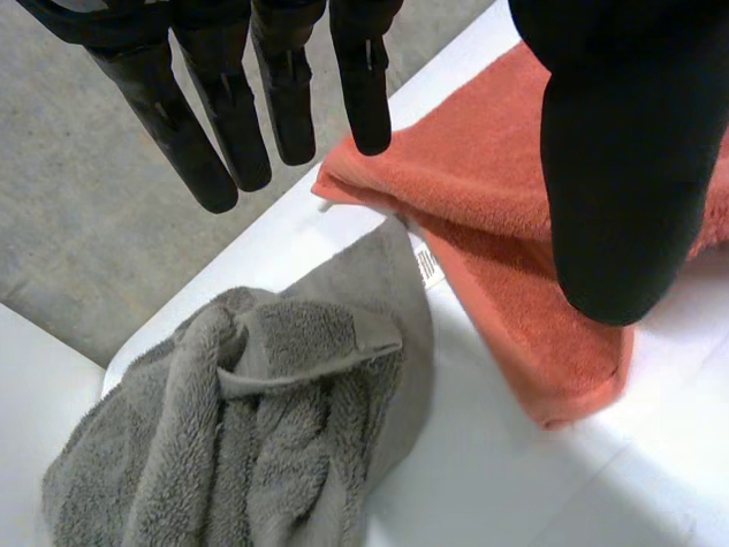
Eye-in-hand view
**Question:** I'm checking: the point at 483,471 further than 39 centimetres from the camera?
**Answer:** nope

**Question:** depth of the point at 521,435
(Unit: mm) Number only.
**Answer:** 182

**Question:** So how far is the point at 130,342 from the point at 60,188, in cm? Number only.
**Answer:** 21.0

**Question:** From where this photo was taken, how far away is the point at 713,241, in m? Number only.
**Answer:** 0.179

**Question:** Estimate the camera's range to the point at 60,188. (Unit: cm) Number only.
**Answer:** 52.9

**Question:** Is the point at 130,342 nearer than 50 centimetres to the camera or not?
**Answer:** nope

